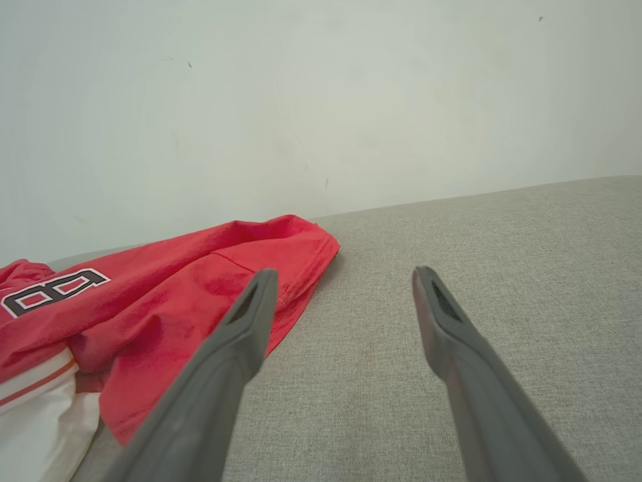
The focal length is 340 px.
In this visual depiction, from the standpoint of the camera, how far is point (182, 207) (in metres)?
0.743

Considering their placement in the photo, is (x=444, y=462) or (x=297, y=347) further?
(x=297, y=347)

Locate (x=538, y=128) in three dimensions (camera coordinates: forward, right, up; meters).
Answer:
(0.536, 0.364, 0.189)

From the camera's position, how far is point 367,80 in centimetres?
56.7

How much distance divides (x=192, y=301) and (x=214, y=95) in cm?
49.5

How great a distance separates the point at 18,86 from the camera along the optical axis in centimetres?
70.2

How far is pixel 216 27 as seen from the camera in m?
0.585

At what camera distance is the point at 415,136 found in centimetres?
58.6

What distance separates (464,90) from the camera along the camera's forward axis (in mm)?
540

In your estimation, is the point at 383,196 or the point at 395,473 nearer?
the point at 395,473

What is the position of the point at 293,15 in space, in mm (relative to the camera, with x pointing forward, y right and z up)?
(553, -40, 350)

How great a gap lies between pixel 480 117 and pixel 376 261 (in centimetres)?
38.3

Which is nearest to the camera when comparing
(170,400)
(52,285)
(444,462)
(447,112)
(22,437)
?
(170,400)

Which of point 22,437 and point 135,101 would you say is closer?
point 22,437

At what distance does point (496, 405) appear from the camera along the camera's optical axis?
0.193 feet

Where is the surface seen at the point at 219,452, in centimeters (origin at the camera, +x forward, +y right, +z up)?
(6.4, -2.0, -4.1)

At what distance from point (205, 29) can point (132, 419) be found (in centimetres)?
59.5

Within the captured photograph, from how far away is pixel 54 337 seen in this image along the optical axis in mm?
229

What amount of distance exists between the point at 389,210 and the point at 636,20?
461 millimetres

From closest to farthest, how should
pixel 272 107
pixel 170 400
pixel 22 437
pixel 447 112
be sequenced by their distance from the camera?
pixel 170 400 < pixel 22 437 < pixel 447 112 < pixel 272 107

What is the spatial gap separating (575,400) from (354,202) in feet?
1.738

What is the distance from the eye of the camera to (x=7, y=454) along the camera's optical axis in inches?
8.35
